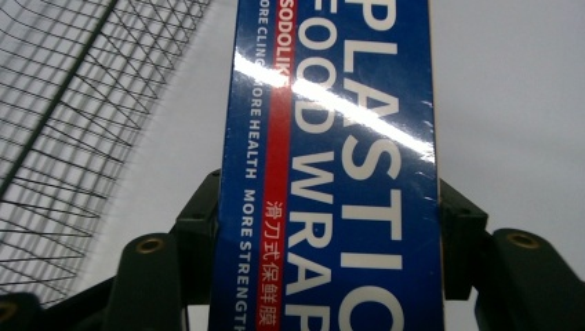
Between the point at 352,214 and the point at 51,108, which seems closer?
the point at 352,214

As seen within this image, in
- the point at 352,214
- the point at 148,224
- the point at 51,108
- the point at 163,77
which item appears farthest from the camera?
the point at 163,77

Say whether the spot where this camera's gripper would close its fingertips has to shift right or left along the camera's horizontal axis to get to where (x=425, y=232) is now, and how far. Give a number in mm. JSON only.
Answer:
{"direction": "right", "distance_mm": 18}

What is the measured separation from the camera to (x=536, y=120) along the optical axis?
0.211 meters

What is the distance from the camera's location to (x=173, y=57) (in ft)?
0.764

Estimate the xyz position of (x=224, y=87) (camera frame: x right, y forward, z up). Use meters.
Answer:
(-0.050, 0.225, 0.059)

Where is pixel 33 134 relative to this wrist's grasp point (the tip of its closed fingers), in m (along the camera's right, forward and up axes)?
(-0.123, 0.019, 0.022)

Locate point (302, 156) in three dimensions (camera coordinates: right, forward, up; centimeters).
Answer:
(0.2, 6.3, 0.2)

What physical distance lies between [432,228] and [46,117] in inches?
6.35

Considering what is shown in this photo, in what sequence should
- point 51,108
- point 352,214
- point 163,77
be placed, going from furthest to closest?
1. point 163,77
2. point 51,108
3. point 352,214

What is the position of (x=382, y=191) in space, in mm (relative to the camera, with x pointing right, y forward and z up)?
(19, 61, -5)

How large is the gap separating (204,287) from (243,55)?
0.051 metres

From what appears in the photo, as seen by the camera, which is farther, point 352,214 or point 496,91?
point 496,91

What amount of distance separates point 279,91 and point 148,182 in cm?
17.7

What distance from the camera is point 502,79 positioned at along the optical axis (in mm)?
219

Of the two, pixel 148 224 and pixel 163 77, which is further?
pixel 163 77

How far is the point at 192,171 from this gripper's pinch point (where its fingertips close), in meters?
0.126

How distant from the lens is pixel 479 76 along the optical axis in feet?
0.721

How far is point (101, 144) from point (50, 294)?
104 mm

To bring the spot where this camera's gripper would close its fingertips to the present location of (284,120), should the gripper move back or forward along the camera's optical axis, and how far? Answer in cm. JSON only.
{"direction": "back", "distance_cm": 4.8}

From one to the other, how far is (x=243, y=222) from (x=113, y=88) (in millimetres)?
221

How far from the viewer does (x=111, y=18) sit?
0.796 feet

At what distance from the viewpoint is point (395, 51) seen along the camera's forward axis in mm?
67

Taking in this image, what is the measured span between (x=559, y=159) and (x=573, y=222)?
0.140 ft

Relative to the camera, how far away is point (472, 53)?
8.82 inches

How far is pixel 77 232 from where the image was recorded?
203 mm

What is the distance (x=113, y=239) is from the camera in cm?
20.2
